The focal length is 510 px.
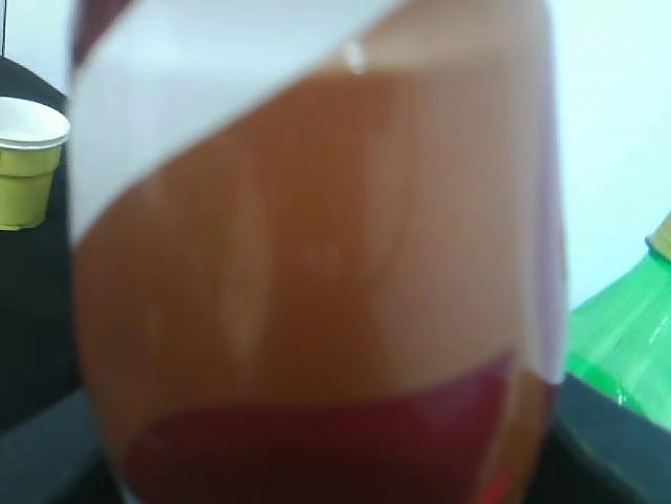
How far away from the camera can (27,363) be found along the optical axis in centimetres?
27.1

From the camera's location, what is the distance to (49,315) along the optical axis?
11.92 inches

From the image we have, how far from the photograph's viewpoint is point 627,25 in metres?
0.390

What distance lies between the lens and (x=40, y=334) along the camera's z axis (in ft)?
0.949

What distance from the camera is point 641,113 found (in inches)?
15.93

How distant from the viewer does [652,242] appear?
157 millimetres

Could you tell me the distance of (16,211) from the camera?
0.356 metres

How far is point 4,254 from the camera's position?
33.5 cm

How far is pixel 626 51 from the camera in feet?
1.293
